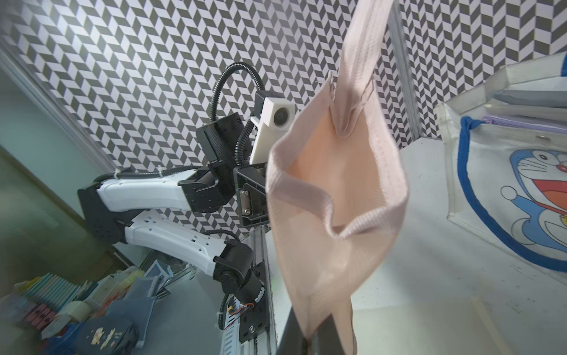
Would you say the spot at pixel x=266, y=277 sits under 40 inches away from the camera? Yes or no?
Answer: yes
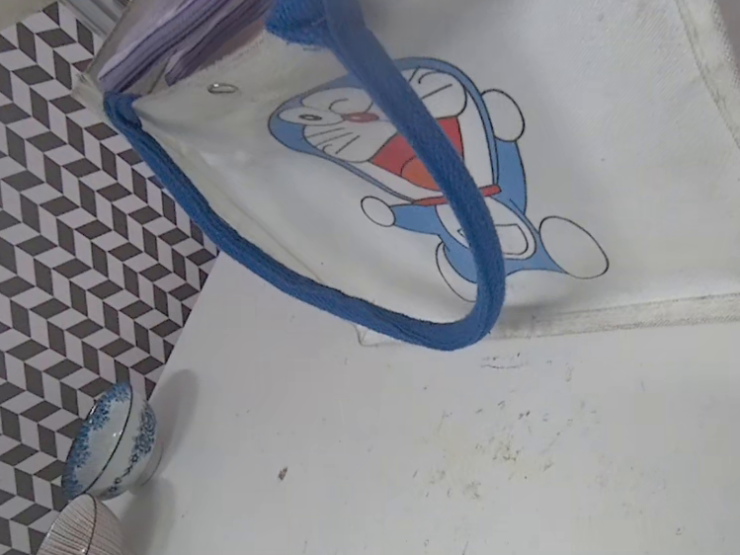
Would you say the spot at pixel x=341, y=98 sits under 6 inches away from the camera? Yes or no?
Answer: no
